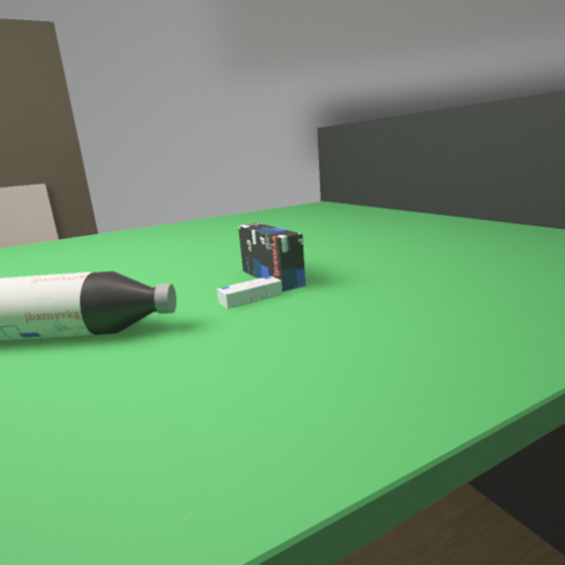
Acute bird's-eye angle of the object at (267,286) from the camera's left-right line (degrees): 31
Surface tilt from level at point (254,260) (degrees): 90
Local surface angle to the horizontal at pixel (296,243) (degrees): 90
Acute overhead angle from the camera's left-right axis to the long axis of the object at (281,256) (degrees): 61
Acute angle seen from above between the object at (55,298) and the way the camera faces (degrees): 88
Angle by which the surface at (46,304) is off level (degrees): 67
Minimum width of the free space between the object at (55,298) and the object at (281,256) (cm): 13.3
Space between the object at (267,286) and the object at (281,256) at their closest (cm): 0.6
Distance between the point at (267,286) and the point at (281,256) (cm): 4.0
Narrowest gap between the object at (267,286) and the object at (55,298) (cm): 5.6
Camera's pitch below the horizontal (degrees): 18
